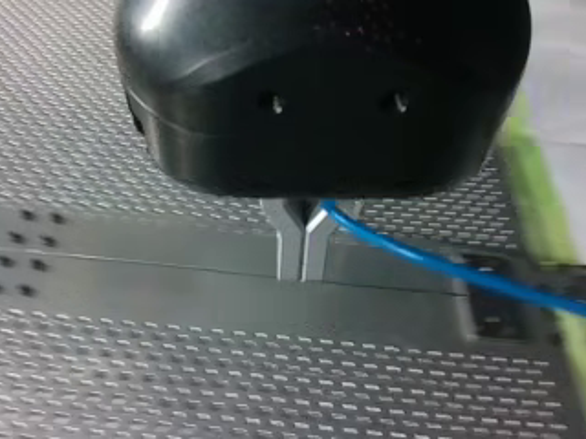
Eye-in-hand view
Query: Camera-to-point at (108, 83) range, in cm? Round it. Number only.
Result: 72
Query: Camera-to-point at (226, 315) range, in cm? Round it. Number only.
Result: 51
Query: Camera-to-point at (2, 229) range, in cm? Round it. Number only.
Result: 54
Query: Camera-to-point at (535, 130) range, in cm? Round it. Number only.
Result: 76
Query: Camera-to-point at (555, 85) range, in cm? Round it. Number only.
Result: 86
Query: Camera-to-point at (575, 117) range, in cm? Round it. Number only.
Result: 80
